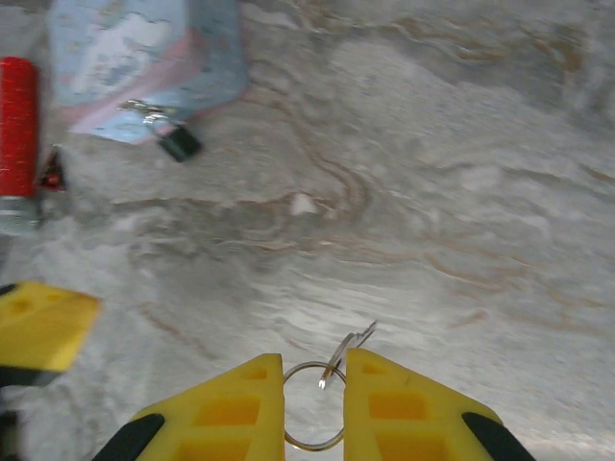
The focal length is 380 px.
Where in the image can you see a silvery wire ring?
(309, 364)

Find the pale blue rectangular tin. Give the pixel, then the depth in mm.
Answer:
(135,58), 300 mm

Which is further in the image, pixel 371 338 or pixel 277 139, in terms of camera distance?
pixel 277 139

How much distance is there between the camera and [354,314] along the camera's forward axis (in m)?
0.282

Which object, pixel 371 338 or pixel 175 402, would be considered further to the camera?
pixel 371 338

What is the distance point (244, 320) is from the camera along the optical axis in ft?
1.089

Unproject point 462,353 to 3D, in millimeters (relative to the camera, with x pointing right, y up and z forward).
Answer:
(101, -81, 245)

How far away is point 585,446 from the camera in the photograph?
212 millimetres

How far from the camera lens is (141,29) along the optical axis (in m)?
0.296

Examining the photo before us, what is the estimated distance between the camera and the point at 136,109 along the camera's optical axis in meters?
0.327

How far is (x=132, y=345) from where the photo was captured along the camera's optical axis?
0.405 meters

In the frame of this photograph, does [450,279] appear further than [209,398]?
Yes

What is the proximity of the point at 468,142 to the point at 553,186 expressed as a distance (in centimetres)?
5.7

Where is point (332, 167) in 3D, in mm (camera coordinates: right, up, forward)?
(19, 50, 294)

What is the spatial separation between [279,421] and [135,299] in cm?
38.4

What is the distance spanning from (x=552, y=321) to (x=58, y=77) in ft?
1.483

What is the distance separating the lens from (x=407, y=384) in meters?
0.073

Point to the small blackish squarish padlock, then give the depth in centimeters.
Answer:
(178, 142), 34.8 centimeters

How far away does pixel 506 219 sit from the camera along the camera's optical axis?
0.769 feet

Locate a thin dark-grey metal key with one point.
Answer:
(351, 343)
